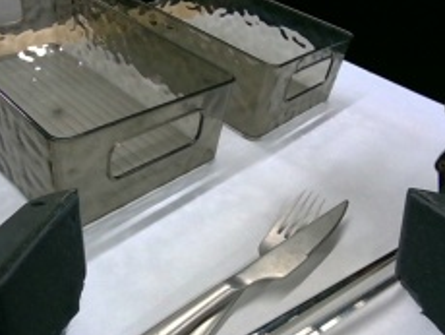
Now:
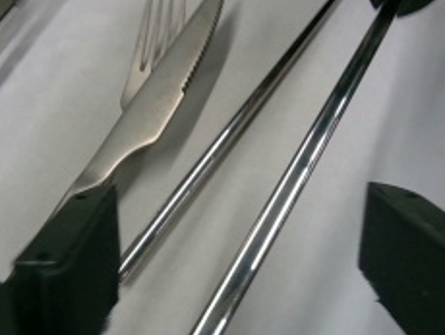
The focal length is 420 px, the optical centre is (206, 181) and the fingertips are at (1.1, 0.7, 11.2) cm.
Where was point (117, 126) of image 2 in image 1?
[260, 258]
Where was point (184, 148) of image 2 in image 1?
[293, 291]
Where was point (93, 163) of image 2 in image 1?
[240, 274]
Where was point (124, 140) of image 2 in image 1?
[263, 268]
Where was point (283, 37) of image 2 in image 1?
[371, 251]
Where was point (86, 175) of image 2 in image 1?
[234, 279]
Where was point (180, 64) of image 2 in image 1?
[309, 240]
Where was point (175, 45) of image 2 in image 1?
[307, 227]
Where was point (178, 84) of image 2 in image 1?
[305, 250]
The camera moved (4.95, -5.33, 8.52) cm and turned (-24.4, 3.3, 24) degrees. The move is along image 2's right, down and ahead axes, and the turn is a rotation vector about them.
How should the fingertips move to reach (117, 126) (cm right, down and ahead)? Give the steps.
Match in image 1: (260, 258)
Lens distortion: small
Without the rotation = (260, 258) rotated by (24.4, -3.3, -24) degrees = (226, 57)
Shift in x = 226 - 117 = 109 px
Pixels from centre = 226 - 206 = 20 px
Depth = (focal length · move right - pixels from centre · move ahead) / shift = (420 · 4.95 - 20 · 8.52) / 109 = (2079 - 170.4) / 109 = 1908.6 / 109 = 17.5 cm
Right of the camera = (x - centre x) · depth / focal length = (117 - 206) · 17.5 / 420 = -3.7 cm
Down from the camera = (y - centre y) · depth / focal length = (126 - 181) · 17.5 / 420 = -2.3 cm
Offset = (right, down, depth) - fingertips = (-3.7, -2.3, 17.5) - (1.1, 0.7, 11.2) = (-4.8, -3.0, 6.3) cm
Would the fingertips close on that exact spot? no
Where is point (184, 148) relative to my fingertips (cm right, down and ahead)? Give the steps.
Match in image 1: (293, 291)
Lens distortion: small
Without the rotation = (293, 291) rotated by (24.4, -3.3, -24) degrees = (268, 74)
Shift in x = 268 - 184 = 84 px
Pixels from centre = 268 - 206 = 62 px
Depth = (focal length · move right - pixels from centre · move ahead) / shift = (420 · 4.95 - 62 · 8.52) / 84 = (2079 - 528.24) / 84 = 1550.76 / 84 = 18.5 cm
Right of the camera = (x - centre x) · depth / focal length = (184 - 206) · 18.5 / 420 = -1.0 cm
Down from the camera = (y - centre y) · depth / focal length = (148 - 181) · 18.5 / 420 = -1.5 cm
Offset = (right, down, depth) - fingertips = (-1.0, -1.5, 18.5) - (1.1, 0.7, 11.2) = (-2.1, -2.2, 7.3) cm
Would the fingertips close on that exact spot? no
